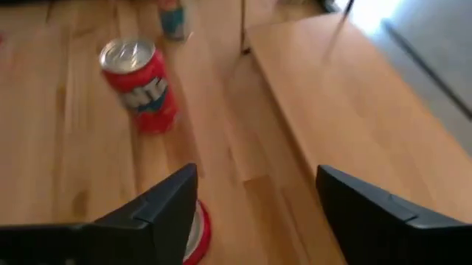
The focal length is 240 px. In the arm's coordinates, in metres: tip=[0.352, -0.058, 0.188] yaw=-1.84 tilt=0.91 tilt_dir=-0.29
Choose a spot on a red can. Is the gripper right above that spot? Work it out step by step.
Red can: at (131, 61)
Going straight down, the gripper lands at: (244, 237)
Gap right in the image ~ -0.120 m
Gap up in the image ~ 0.146 m
Image right, in the arm's axes = (cos(yaw), sin(yaw)) = (cos(-1.84), sin(-1.84)) = (-0.266, -0.964)
Image up, in the arm's axes = (-sin(yaw), cos(yaw)) = (0.964, -0.266)
Move = gap right * image right + gap up * image up = -0.120 * (-0.266, -0.964) + 0.146 * (0.964, -0.266) = (0.173, 0.077) m
Goal = tip + move = (0.352, -0.058) + (0.173, 0.077) = (0.525, 0.019) m
Distance to move = sqrt(0.173**2 + 0.077**2) = 0.189 m
Lined up (within 0.02 m)? 0.189 >= 0.02, so no
